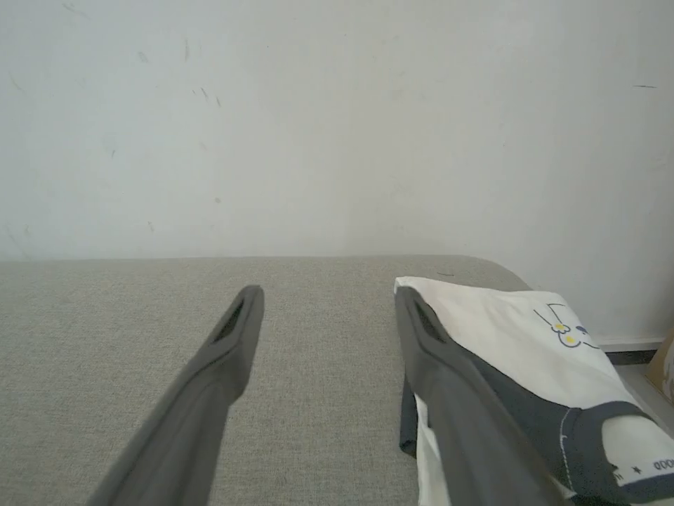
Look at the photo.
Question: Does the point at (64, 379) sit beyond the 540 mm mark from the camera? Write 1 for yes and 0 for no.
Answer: 0

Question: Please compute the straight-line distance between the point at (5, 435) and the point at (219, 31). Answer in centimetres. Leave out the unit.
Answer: 48.3

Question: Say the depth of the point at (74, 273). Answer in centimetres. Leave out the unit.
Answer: 40.7

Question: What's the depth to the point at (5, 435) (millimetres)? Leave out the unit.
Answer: 213

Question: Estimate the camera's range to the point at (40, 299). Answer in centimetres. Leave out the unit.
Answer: 35.0

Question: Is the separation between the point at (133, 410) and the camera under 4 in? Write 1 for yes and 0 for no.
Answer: 0

